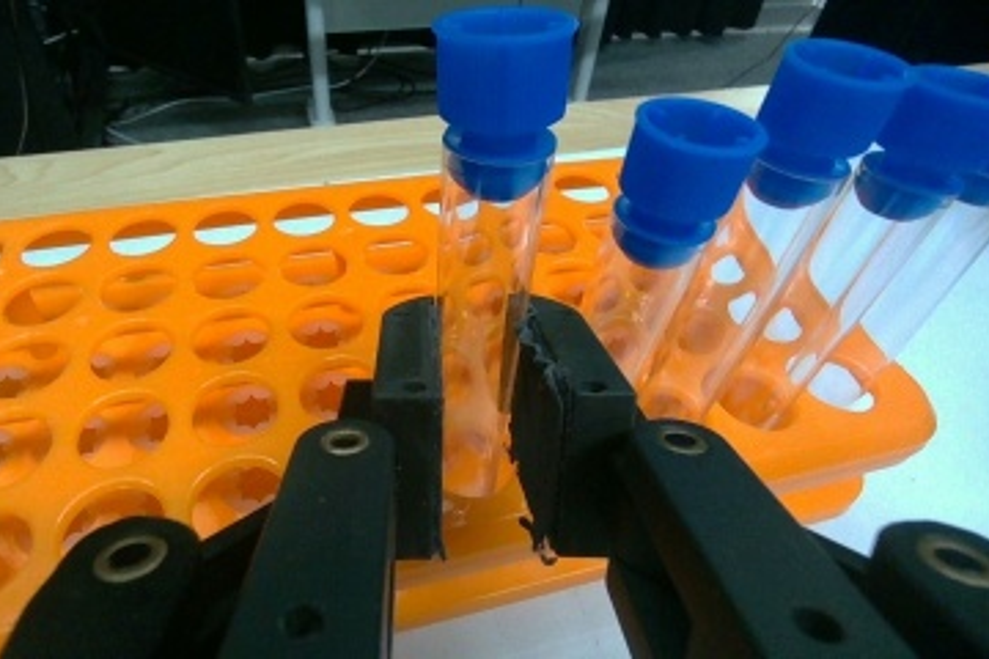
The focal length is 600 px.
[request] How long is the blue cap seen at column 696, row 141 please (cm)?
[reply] ~2.3 centimetres
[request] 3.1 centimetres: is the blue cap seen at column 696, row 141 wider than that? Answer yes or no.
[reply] No
